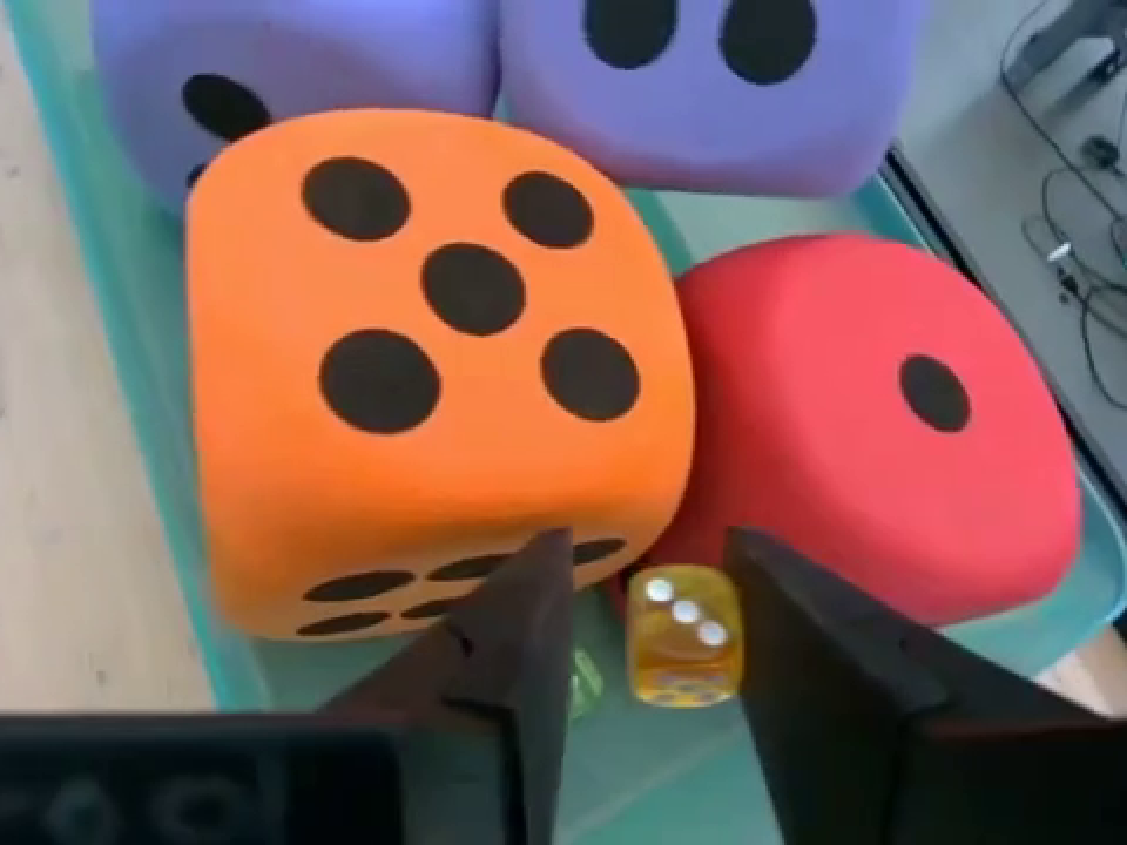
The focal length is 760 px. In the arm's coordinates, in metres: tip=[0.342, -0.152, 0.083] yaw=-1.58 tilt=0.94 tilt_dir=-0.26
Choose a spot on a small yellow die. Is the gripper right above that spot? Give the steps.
Small yellow die: at (679, 637)
Where the gripper would land: (645, 554)
Offset right in the image ≈ 0.003 m
Offset up in the image ≈ -0.013 m
Image right, in the arm's axes = (cos(yaw), sin(yaw)) = (cos(-1.58), sin(-1.58)) = (-0.009, -1.000)
Image up, in the arm's axes = (-sin(yaw), cos(yaw)) = (1.000, -0.009)
Move = offset right × image right + offset up × image up = 0.003 × (-0.009, -1.000) + (-0.013) × (1.000, -0.009) = (-0.013, -0.003) m
Goal = tip + move = (0.342, -0.152) + (-0.013, -0.003) = (0.329, -0.155) m
Distance to move = √((-0.013)² + (-0.003)²) = 0.013 m
Lined up (within 0.02 m)? 0.013 < 0.02, so yes
